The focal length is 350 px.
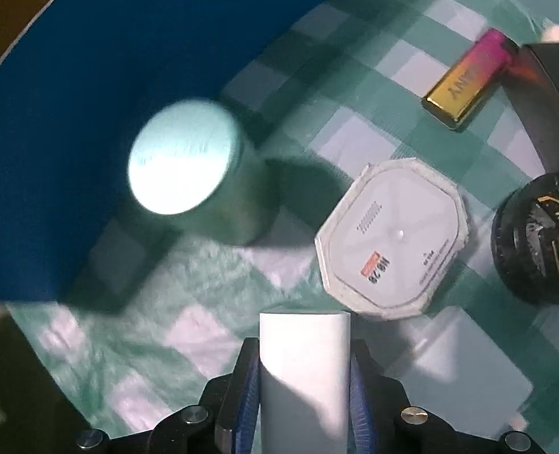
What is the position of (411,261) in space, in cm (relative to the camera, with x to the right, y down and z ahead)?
(4.7, 1.2, 11.9)

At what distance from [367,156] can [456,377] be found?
104 mm

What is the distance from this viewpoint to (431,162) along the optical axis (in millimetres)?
144

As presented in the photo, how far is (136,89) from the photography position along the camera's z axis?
0.127m

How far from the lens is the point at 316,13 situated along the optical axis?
173 millimetres

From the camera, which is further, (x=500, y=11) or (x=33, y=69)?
(x=500, y=11)

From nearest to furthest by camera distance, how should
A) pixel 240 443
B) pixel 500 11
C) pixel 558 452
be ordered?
1. pixel 240 443
2. pixel 558 452
3. pixel 500 11

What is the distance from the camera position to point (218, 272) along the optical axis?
15.3 centimetres

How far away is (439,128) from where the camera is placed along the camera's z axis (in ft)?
0.480

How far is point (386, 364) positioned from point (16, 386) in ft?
0.721

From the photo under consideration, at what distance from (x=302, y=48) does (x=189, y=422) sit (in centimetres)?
17.4

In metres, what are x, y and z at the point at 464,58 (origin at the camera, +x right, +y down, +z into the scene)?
(0.089, -0.086, 0.142)

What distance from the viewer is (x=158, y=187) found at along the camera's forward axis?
0.096 m

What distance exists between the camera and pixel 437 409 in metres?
0.122

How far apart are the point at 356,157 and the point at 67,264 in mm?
151

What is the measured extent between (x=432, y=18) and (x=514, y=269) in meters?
0.142

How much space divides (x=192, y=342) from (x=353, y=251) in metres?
0.083

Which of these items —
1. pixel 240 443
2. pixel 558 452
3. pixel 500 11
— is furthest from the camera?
pixel 500 11

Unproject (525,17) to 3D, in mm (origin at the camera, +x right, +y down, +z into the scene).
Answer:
(146, -136, 148)

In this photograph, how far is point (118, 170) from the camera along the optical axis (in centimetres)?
15.0

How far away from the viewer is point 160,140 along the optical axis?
0.327 ft

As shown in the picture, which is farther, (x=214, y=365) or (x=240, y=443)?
(x=214, y=365)

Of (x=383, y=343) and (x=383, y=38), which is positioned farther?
(x=383, y=38)
